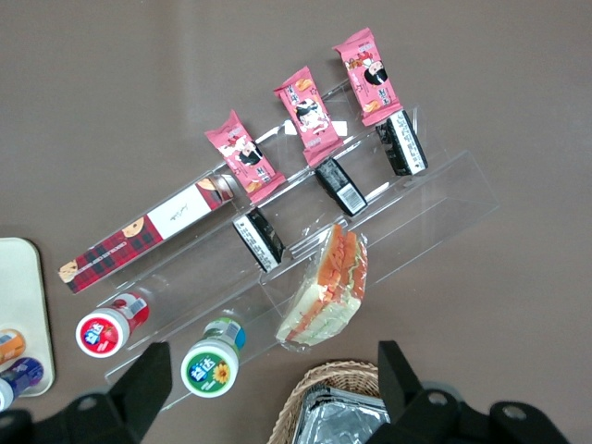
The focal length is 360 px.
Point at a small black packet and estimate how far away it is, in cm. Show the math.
Position in the image: (331, 176)
Endpoints: (321, 163), (359, 212)
Apparent size = √((359 − 321)² + (212 − 163)²) = 62 px
Real size ≈ 7.5 cm
Depth = focal length × real size / apparent size = 360 × 7.5 / 62 = 43.5 cm
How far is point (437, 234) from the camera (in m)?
0.573
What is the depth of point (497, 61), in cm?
54.4
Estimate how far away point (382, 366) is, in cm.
12.9
